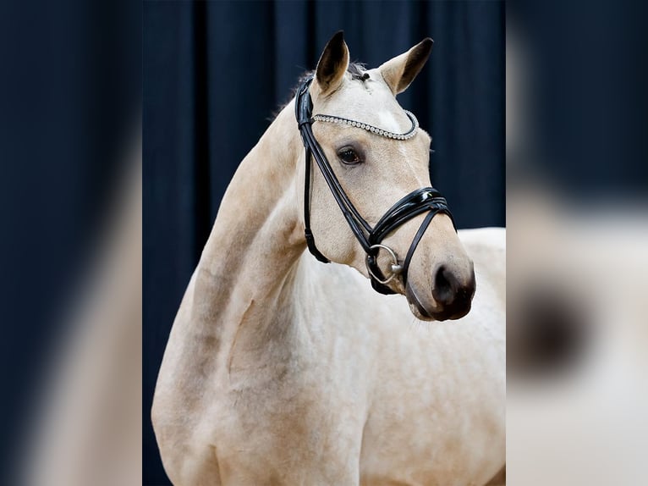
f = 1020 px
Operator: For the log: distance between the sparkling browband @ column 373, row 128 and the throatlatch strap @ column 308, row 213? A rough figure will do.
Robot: 0.2 metres
